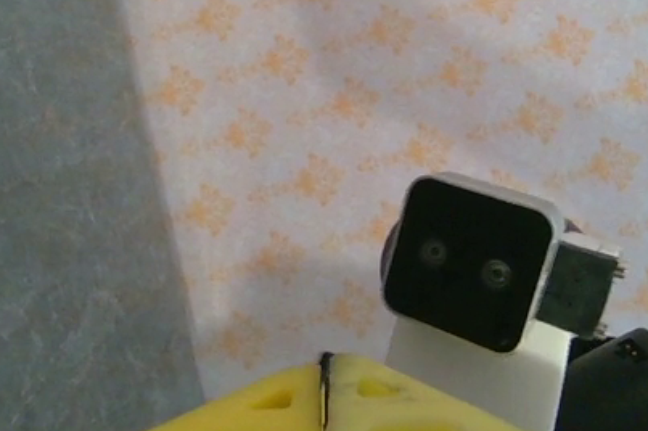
distance, fingertips to the key located at x=322, y=385 ... 1.4 cm
